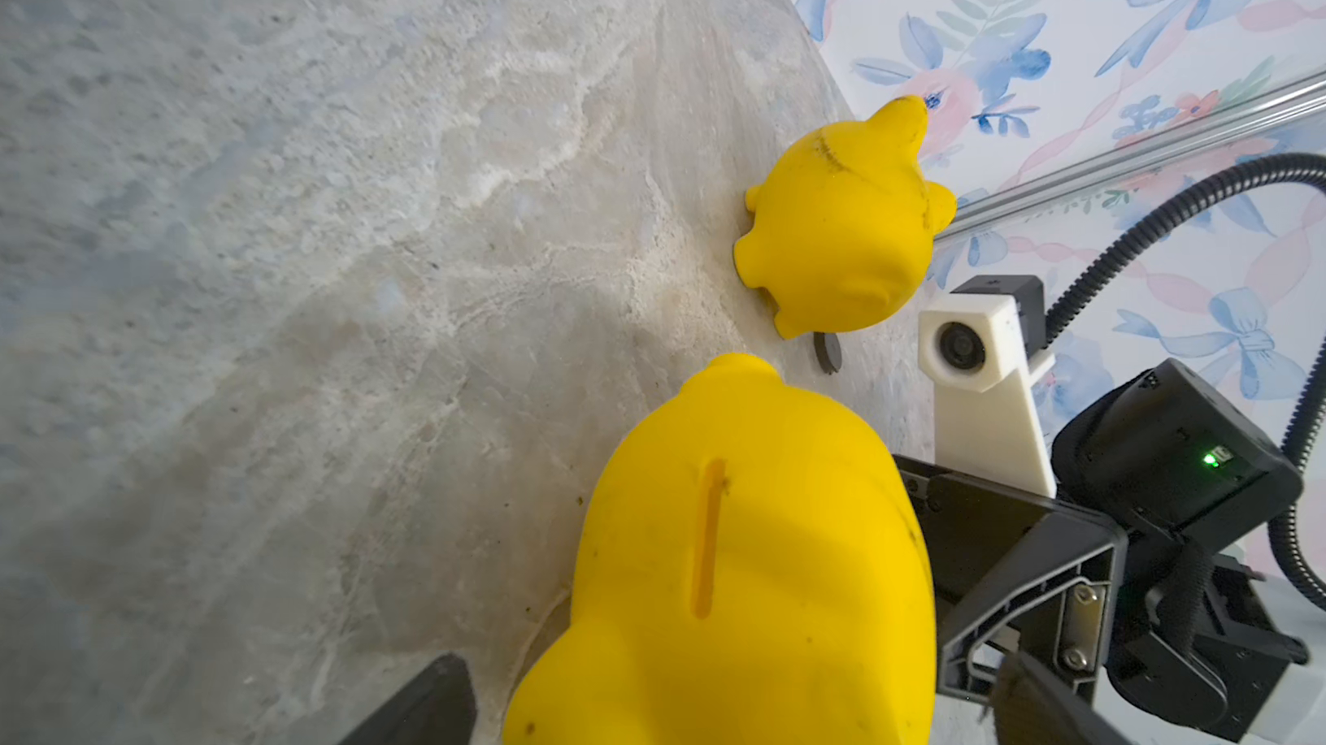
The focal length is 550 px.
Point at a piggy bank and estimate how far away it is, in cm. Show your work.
Position in the image: (848, 210)
Opposite edges: (810, 133), (881, 320)
Size in pixels = sqrt((881 - 810)^2 + (320 - 133)^2) = 200 px
Real size ≈ 10.2 cm
Depth = focal length * real size / size in pixels = 550 * 10.2 / 200 = 28.1 cm
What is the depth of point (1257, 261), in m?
0.682
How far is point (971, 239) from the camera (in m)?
0.885
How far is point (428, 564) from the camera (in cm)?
13.1
